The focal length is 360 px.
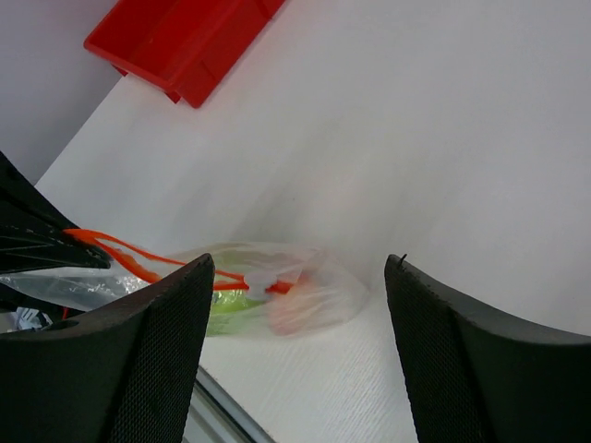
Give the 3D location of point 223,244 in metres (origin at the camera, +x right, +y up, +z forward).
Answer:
(-0.103, -0.027, 0.484)

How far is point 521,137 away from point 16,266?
19.22 inches

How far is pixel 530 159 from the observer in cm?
38.6

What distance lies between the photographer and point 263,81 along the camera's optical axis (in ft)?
1.881

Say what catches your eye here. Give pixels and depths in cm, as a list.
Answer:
- bag (295,300): 42.1 cm

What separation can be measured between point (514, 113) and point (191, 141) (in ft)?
1.489

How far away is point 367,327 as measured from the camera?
381mm

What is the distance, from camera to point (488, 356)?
7.1cm

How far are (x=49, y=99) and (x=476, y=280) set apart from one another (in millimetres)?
804

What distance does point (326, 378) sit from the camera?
37.7cm

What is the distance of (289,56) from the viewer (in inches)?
22.58

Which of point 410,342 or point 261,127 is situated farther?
point 261,127

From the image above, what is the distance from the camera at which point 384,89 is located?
48.6cm

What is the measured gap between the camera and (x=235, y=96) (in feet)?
1.913

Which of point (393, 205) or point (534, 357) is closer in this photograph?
point (534, 357)

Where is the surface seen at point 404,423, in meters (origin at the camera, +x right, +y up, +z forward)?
(0.099, -0.188, 0.338)

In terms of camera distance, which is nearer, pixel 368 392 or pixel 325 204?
pixel 368 392

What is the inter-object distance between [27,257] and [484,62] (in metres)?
0.520
